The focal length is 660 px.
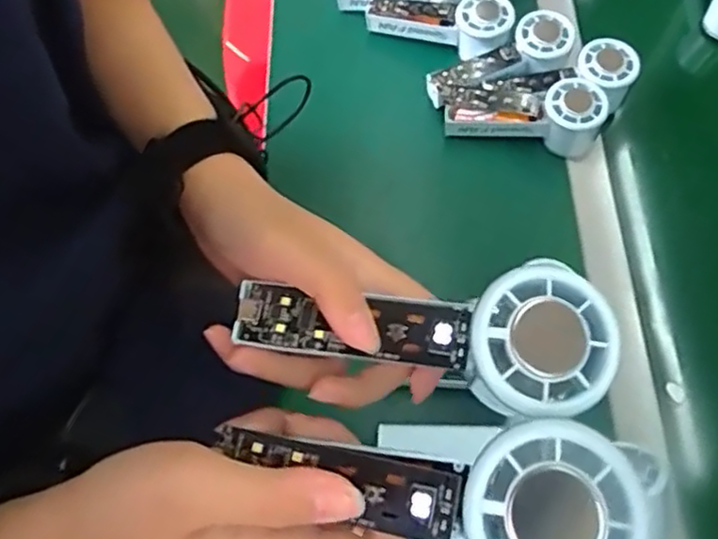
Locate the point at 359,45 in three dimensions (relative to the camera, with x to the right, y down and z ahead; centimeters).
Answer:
(0.3, -26.4, 74.2)

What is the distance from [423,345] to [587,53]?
18.06 inches

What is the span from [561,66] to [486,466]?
19.41 inches

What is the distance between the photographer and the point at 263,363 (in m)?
0.287

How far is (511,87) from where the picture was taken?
0.617m

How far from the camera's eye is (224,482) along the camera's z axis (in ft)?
0.790

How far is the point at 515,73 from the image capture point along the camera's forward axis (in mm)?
620

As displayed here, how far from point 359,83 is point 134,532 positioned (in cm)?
58.7

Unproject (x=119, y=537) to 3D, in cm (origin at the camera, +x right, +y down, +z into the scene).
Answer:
(-8.1, 9.0, 24.8)

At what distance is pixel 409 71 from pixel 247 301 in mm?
515

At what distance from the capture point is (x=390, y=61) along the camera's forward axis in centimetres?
73.1

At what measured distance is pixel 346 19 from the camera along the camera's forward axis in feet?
2.476

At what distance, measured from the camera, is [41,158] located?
0.266m

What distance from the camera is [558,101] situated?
58.2 cm

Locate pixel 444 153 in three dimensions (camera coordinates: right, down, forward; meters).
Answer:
(0.098, -0.131, 0.711)

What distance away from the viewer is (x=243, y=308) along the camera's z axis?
27.7cm

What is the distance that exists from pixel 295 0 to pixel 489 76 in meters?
0.277
